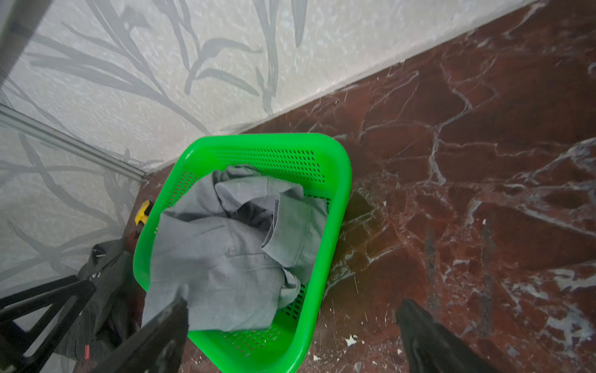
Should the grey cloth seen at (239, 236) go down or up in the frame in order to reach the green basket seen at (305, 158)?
up
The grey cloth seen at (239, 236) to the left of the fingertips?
yes
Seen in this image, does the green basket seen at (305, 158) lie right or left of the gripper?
right
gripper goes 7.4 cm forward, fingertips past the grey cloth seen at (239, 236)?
no
